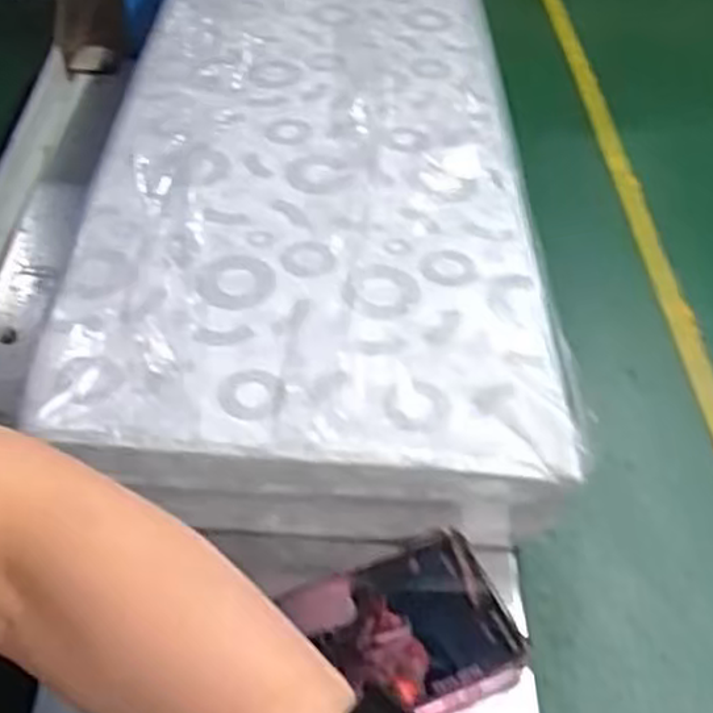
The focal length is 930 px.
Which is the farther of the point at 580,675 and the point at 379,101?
the point at 379,101

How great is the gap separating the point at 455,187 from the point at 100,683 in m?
0.437

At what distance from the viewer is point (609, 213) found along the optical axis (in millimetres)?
787

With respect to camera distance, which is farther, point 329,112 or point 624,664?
point 329,112

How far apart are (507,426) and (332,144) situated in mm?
285

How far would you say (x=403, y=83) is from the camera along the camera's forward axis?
0.761 m

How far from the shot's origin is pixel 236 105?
712 mm

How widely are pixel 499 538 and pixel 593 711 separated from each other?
0.306ft

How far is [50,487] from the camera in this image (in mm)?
313

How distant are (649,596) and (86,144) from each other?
68.1 cm

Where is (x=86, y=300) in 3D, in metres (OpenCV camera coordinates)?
(-0.160, -0.033, 0.544)

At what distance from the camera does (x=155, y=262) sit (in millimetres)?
575

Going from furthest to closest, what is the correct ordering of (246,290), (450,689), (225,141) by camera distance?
1. (225,141)
2. (246,290)
3. (450,689)

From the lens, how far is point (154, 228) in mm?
598

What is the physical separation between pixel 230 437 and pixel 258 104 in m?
0.337

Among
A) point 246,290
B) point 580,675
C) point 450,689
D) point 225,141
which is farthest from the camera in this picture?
point 225,141

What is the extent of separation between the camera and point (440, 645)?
1.556 ft

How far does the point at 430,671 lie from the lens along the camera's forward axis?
1.522 ft

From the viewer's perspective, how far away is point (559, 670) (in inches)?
20.43

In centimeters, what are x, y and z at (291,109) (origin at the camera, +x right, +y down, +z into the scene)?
(-5.1, -19.5, 71.6)

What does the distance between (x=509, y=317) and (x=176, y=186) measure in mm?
244

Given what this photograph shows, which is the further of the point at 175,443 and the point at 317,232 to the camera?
the point at 317,232

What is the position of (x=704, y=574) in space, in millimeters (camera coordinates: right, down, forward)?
(198, 122, 562)
